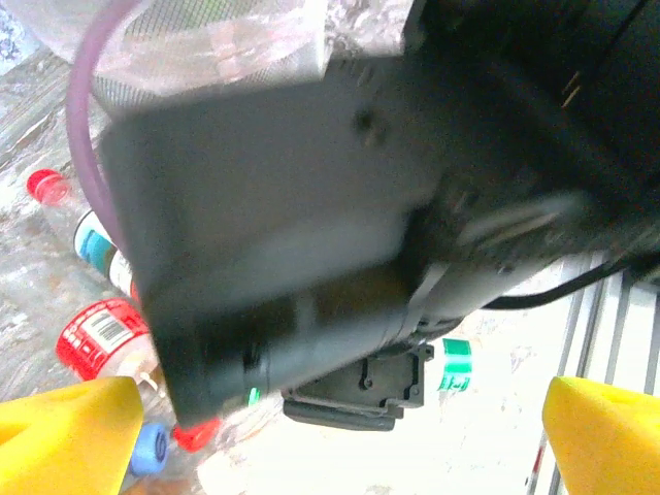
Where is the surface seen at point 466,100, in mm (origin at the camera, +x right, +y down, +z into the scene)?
(29, -33, 89)

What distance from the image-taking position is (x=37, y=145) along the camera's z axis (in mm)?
458

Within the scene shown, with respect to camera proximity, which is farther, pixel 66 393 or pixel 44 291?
pixel 44 291

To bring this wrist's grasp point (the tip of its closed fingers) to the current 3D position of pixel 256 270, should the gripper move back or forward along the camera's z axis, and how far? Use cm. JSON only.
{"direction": "back", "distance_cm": 2.7}

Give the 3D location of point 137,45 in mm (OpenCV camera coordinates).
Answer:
(-116, -119, 235)

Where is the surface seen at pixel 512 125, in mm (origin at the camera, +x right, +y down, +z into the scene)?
(38, -26, 86)

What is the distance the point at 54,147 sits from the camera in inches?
17.94

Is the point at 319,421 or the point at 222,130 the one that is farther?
the point at 319,421

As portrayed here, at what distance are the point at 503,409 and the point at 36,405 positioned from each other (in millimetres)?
321

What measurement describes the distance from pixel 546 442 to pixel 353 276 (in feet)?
1.009

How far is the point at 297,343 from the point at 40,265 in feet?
1.334

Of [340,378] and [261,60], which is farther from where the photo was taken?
[261,60]

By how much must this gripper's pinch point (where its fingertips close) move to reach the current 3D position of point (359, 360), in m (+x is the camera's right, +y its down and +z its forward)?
(0.010, 0.016, 0.092)

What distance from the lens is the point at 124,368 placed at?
0.287 metres

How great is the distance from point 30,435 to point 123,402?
23 millimetres

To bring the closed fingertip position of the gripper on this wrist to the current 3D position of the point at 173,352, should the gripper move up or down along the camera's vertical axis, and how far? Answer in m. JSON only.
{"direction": "up", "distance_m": 0.017}

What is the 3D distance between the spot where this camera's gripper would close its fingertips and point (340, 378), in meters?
0.089

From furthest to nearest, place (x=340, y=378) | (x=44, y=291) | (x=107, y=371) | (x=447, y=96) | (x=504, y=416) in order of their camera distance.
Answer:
(x=44, y=291) → (x=504, y=416) → (x=107, y=371) → (x=340, y=378) → (x=447, y=96)

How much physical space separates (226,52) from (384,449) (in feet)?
0.997

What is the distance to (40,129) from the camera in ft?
1.544

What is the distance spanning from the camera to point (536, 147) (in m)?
0.083

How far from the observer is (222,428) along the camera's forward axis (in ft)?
1.024

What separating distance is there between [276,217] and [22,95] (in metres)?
0.608

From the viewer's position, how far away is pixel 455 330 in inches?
13.65

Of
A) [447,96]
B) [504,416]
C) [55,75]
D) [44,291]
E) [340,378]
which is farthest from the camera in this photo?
[55,75]

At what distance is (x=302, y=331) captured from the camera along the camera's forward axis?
82mm

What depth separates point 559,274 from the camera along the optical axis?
1.211 ft
